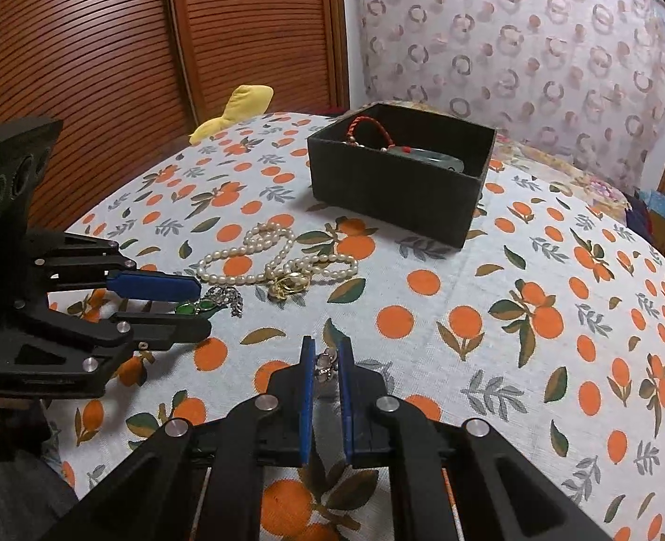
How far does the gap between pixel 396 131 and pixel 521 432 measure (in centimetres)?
28.3

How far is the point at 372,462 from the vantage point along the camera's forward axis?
66 mm

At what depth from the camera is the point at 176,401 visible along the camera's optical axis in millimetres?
126

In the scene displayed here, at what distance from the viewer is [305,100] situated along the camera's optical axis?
42.57 inches

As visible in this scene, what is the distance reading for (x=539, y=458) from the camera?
0.299 ft

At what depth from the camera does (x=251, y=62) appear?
0.79m

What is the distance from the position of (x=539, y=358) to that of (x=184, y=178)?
1.233 ft

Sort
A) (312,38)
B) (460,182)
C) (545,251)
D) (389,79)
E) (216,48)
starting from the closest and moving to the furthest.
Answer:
(460,182), (545,251), (216,48), (312,38), (389,79)

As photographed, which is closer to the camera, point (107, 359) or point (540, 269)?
point (107, 359)

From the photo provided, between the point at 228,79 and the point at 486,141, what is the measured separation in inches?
34.41

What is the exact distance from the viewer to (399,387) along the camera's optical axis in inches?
5.10

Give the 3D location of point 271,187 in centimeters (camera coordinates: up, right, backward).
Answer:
(7.9, -5.7, -26.3)

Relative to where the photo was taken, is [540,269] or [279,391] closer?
[279,391]

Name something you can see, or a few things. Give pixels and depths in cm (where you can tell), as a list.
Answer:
- green bangle (431,159)
- red cord bracelet (367,128)
- small silver earring (327,363): 13.9 cm

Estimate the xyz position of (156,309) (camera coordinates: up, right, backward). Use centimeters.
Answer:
(-2.6, -11.9, -16.9)

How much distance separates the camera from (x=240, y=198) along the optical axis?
0.25 metres

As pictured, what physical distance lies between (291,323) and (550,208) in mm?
268

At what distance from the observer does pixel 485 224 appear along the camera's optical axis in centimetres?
21.0
